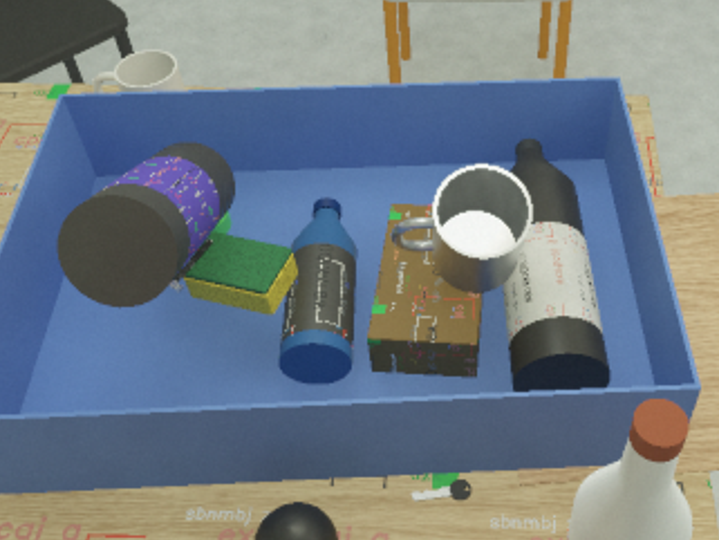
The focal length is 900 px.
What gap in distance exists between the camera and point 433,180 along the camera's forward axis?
40.65 inches

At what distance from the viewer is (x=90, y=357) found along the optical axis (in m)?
0.913

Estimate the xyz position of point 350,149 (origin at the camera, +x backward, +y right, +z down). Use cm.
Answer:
(-103.5, -0.9, -13.9)

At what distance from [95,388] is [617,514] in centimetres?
54.3

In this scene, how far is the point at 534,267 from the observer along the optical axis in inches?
32.42

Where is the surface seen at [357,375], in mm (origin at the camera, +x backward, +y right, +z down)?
(-868, -1, 101)

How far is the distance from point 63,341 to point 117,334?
0.168 feet

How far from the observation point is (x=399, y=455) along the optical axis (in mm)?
771

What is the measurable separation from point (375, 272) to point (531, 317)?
21.3cm

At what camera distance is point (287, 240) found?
3.250 ft

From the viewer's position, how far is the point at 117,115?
3.321ft

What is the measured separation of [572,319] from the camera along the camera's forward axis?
2.555ft

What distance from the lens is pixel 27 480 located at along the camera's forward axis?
2.654 ft

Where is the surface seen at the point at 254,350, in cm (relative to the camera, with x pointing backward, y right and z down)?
(-89.9, -10.1, 7.9)

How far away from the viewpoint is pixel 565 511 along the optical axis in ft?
2.493
